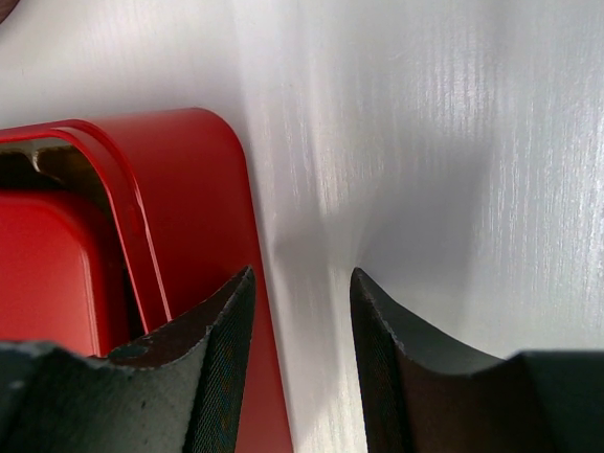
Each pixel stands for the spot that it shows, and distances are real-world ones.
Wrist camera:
The vector from the spot at (143, 126) to the spot at (449, 343) has a length of 10.3 centimeters.
The spot at (505, 332) is at a depth of 13.1 centimeters.
Of the spot at (449, 343) and the spot at (327, 165), the shallower in depth is the spot at (449, 343).
From the spot at (400, 193) to the spot at (505, 332) it is 5.7 centimeters.
Looking at the spot at (182, 367) and the spot at (400, 193), what sits nearer the lens is the spot at (182, 367).
